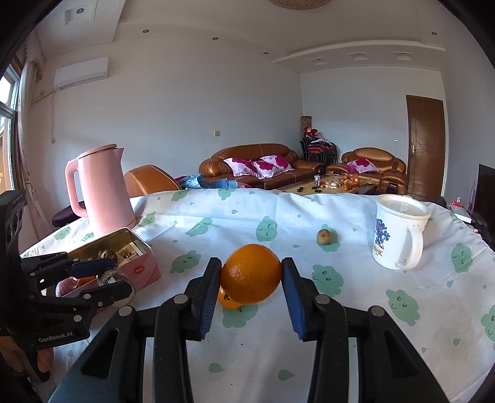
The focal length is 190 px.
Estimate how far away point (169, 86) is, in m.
2.129
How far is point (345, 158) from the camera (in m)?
3.418
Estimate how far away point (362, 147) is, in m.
3.405
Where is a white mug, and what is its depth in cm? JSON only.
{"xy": [402, 217], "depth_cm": 19.2}
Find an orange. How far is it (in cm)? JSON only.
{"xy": [251, 272], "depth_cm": 10.5}
